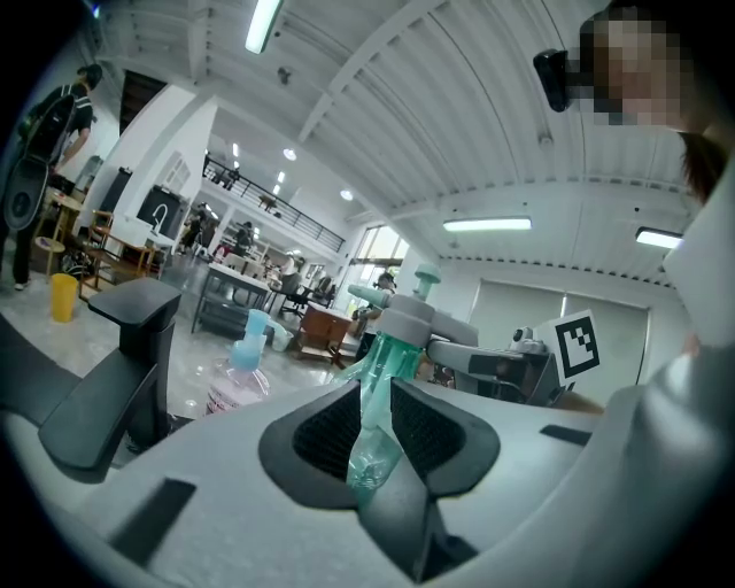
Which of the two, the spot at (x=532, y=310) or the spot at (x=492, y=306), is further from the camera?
the spot at (x=492, y=306)

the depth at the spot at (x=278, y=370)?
5.5 ft

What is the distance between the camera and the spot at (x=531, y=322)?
8.3 ft

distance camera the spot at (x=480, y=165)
4.9 ft

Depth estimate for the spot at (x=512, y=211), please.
6.0 ft

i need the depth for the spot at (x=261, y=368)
5.1 ft

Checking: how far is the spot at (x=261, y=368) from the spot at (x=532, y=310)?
14.1 ft

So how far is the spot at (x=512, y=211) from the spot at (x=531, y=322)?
6.8 ft

